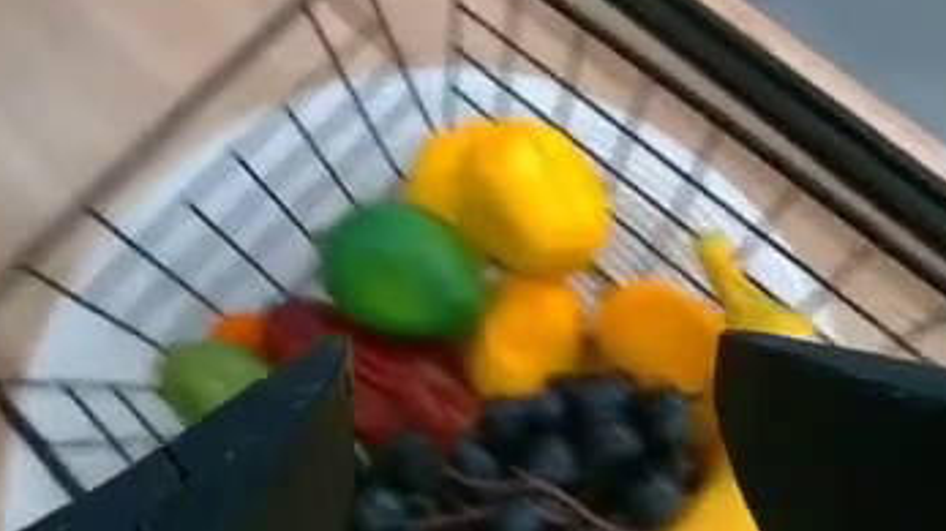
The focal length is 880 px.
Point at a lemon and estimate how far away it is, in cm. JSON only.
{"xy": [508, 191], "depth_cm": 33.3}
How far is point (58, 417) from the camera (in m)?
0.41
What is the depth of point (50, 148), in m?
0.46
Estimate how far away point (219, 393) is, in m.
0.33
